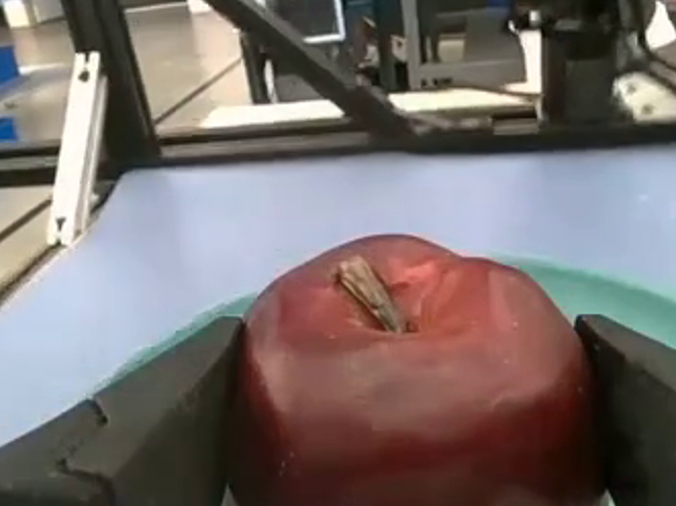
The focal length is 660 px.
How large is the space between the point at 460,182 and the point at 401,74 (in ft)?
7.552

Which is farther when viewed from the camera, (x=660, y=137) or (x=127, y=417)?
(x=660, y=137)

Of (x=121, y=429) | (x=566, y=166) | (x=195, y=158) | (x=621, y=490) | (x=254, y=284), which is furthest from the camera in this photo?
(x=195, y=158)

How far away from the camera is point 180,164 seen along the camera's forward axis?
565 millimetres

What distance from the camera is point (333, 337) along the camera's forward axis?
0.095 metres

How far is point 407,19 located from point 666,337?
250.1 centimetres

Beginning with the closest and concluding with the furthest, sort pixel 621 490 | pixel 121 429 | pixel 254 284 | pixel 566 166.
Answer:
pixel 121 429 < pixel 621 490 < pixel 254 284 < pixel 566 166

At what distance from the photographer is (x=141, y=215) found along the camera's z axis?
1.596 feet

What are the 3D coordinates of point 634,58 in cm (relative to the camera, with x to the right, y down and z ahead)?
(21.7, -14.3, 47.2)

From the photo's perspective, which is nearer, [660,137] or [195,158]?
[660,137]

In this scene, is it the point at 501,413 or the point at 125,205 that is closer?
the point at 501,413

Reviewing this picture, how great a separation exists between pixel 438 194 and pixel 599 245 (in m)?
0.121

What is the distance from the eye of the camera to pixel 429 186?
0.460 meters

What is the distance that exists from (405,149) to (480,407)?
44.1 cm

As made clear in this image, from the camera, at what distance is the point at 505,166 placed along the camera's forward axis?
47.4 cm

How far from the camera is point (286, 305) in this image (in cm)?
10.3

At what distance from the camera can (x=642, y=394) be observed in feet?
0.275

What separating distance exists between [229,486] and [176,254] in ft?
1.118

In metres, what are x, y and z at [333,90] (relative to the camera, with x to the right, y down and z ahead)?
(-0.003, -0.124, 0.495)

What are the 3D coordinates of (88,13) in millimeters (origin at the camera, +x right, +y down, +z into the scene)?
(-191, -185, 495)

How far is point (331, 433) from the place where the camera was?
8.5 cm

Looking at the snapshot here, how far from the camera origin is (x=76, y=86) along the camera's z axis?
51.5 cm

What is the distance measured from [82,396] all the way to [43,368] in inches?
1.55
